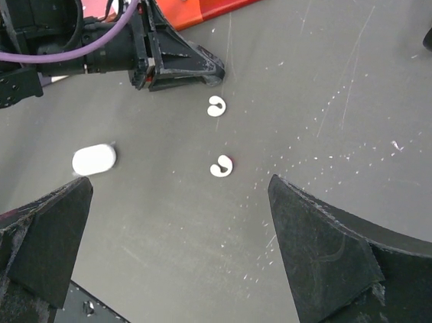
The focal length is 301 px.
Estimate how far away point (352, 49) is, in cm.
36.1
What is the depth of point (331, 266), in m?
0.087
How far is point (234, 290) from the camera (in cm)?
33.8
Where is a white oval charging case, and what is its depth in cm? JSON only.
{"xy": [93, 159], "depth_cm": 42.0}
